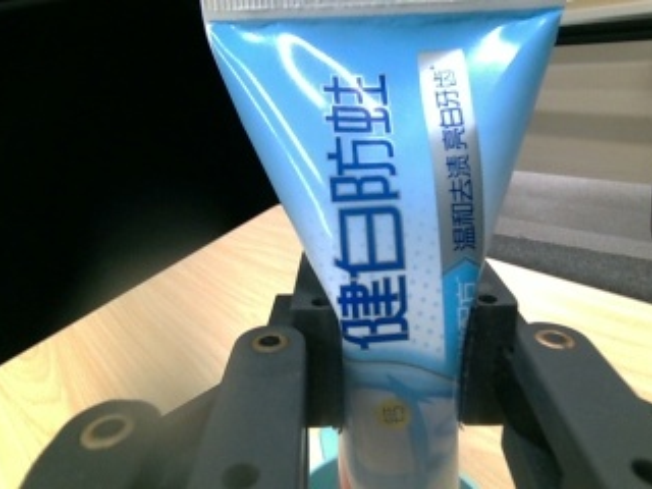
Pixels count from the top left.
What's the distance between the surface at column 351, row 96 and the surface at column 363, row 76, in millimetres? 4 millimeters
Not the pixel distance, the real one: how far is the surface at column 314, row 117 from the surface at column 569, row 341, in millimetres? 57 millimeters
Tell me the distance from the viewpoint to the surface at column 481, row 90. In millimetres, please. 73 millimeters
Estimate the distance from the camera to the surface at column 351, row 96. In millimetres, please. 73 millimeters
